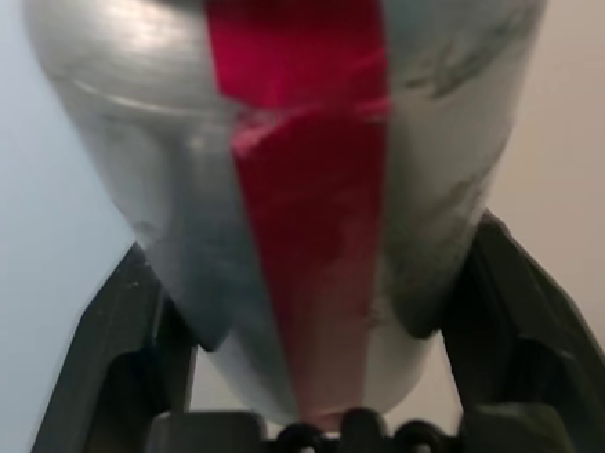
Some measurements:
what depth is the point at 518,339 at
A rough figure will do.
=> The point at 518,339 sits about 8 centimetres away.
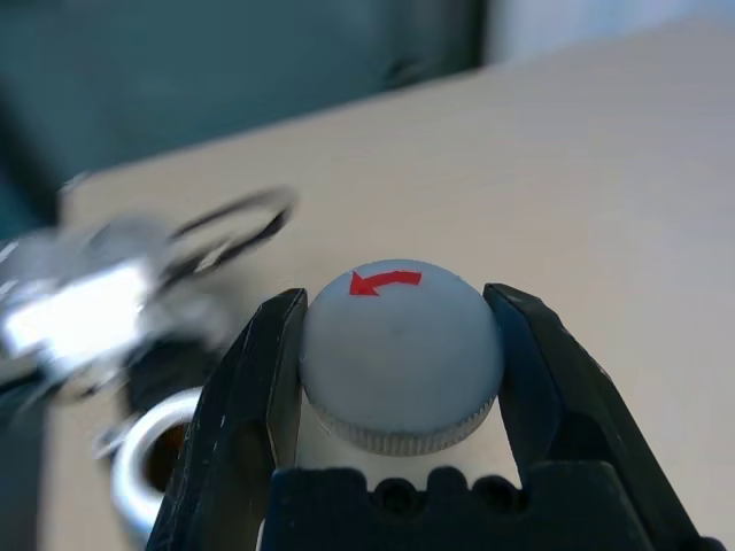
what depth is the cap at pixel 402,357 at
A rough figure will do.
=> The cap at pixel 402,357 sits about 10 centimetres away.
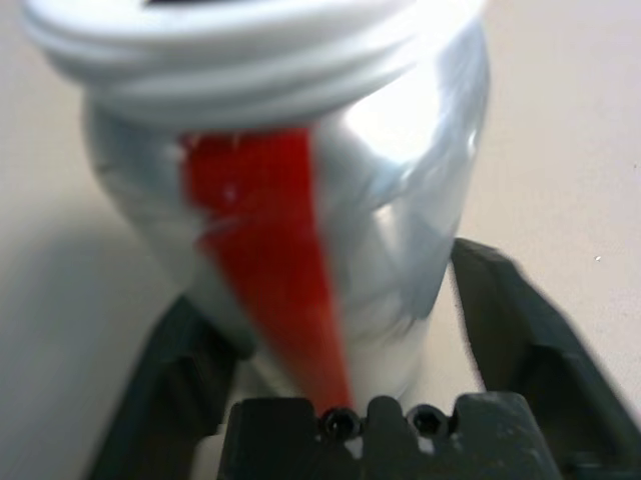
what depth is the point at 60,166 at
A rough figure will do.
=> The point at 60,166 sits about 17 centimetres away.
